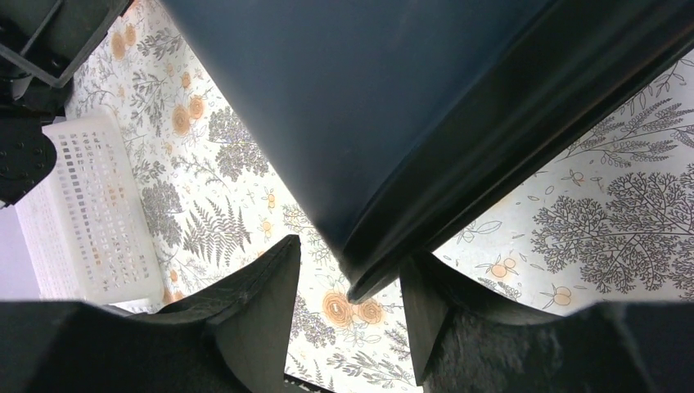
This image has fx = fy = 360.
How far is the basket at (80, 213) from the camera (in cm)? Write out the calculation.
Physical span ≈ 28.1 cm
Edges: (55, 124), (106, 303)
Span in pixels = √((106 − 55)² + (303 − 124)²) = 186 px
Depth = focal length × physical span ÷ span in pixels = 360 × 28.1 ÷ 186 = 54.4 cm
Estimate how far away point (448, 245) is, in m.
0.30
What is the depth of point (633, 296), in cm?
23.9
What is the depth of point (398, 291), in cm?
34.2
